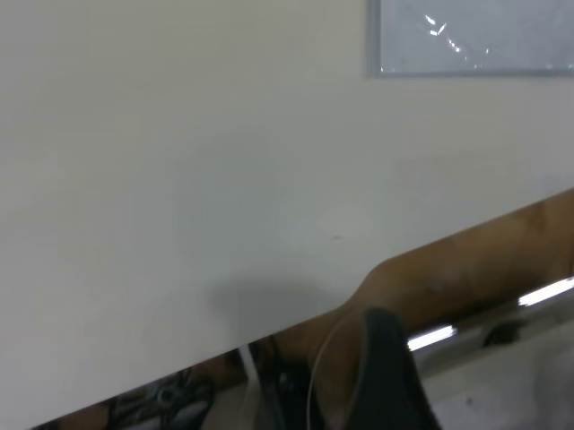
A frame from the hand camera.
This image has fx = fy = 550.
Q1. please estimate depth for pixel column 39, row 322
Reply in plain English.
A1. Its depth is about 47.4 cm.

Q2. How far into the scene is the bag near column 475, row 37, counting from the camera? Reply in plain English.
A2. 50.1 cm.

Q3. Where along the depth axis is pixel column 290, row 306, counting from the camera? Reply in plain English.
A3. Roughly 48.3 cm from the viewpoint.

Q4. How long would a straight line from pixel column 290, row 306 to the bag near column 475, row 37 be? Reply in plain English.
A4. I get 29.6 cm.

